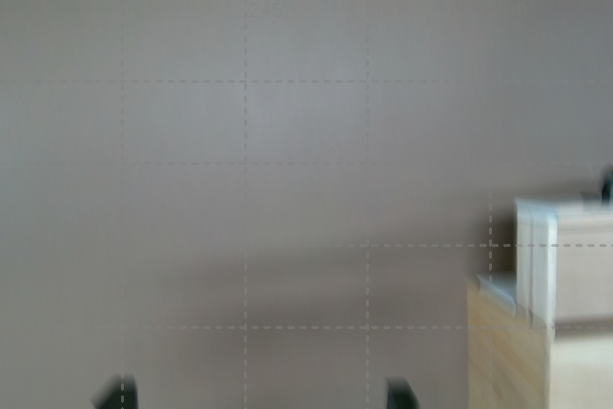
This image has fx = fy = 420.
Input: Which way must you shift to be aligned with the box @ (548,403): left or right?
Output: right
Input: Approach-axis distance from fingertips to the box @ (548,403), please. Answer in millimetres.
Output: 250
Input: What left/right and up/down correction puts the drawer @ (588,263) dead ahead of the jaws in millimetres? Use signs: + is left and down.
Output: -315, -9
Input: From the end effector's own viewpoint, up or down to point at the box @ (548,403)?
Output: down
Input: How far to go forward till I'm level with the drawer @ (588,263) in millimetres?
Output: 267
